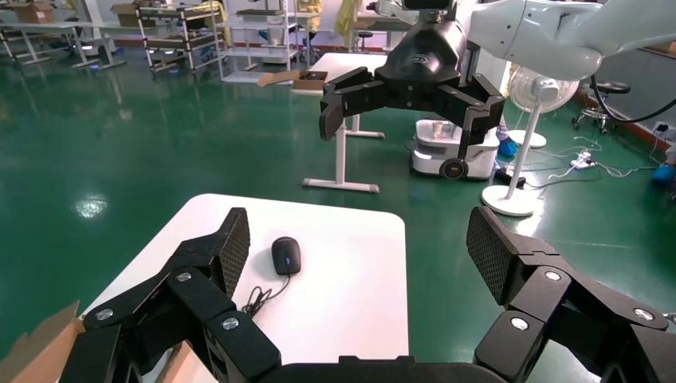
Along the camera's viewing axis, the point at 261,303 is 579 millimeters out.
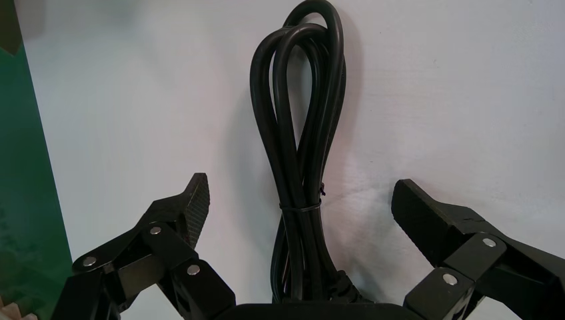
Along the camera's viewing axis, the point at 204,119 is 205 millimeters out.
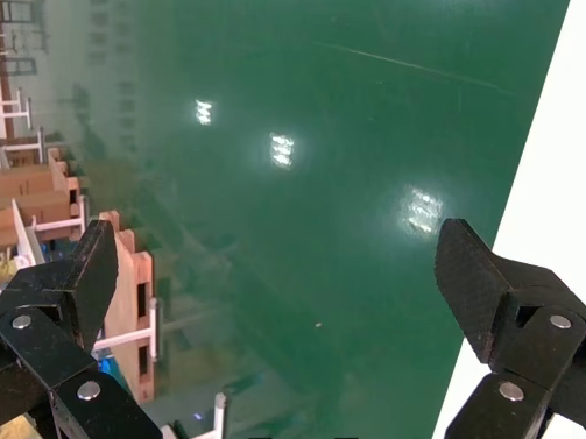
Along the camera's viewing axis, the point at 403,214 is 391 millimeters out.
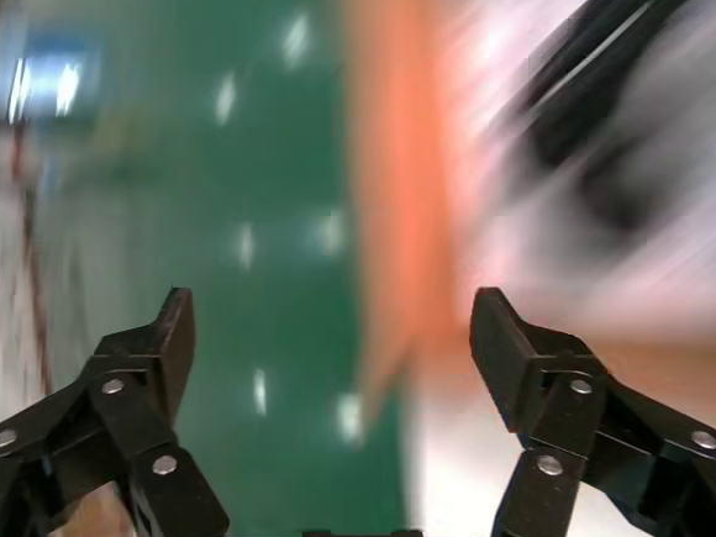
Along the camera's viewing axis, the point at 370,496 is 384 millimeters out.
